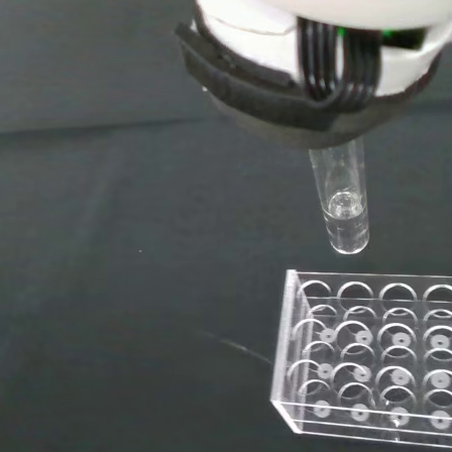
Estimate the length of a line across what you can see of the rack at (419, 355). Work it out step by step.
Actual size ≈ 11.2 cm
Edge pixels: (413, 444), (419, 277)
Size in the image = √((419 - 413)² + (444 - 277)²) = 167 px
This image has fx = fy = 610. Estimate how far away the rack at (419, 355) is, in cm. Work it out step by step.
Distance = focal length · actual size / size in the image = 610 · 11.2 / 167 = 40.9 cm
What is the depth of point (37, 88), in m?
0.641
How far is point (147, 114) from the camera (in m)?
0.583
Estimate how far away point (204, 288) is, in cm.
47.3
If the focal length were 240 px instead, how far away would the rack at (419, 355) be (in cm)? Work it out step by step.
Distance = focal length · actual size / size in the image = 240 · 11.2 / 167 = 16.1 cm
